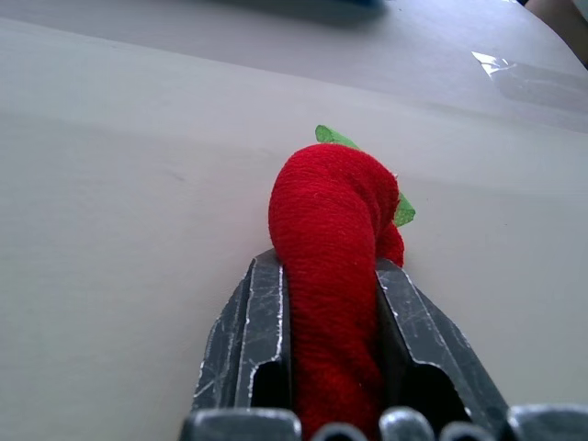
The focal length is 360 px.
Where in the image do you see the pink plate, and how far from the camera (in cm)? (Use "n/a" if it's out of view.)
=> n/a
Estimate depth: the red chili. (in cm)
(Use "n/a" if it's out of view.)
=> 7.1 cm
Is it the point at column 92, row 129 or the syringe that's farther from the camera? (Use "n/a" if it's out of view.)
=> n/a
